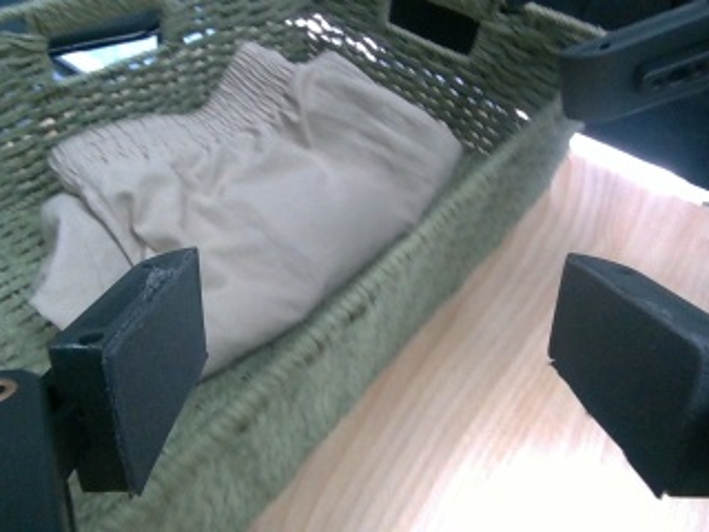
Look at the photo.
> Tell me how far into the scene the beige cloth @ x=286, y=209 sits, measured from the camera. (Unit: cm)
29.6
> Camera-to-pixel x=605, y=54 range, in cm?
12.9
> Say how far pixel x=450, y=54 is from the beige cloth @ x=286, y=209. (Unit: cm)
17.6
> How much more depth does pixel x=621, y=216 have than pixel x=98, y=258, in cm?
13.0
> Can you tell how far pixel x=450, y=54 is from the camera, in cm?
35.6
> I'd like the distance from the camera to pixel x=189, y=129. (Unit: cm)
32.3
> Could you estimate how far pixel x=282, y=258 is from the camera, in cm?
27.7
